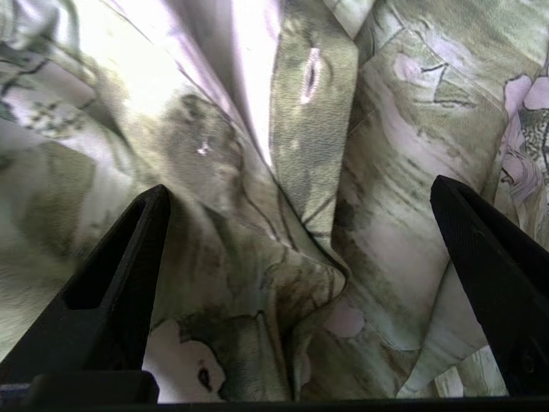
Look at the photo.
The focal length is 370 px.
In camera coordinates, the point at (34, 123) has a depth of one hundred eight millimetres.
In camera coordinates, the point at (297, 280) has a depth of one hundred twenty-five millimetres.
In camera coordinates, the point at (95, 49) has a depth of one hundred seventeen millimetres.
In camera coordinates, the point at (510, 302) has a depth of ninety millimetres.
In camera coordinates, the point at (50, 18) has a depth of one hundred fifteen millimetres.
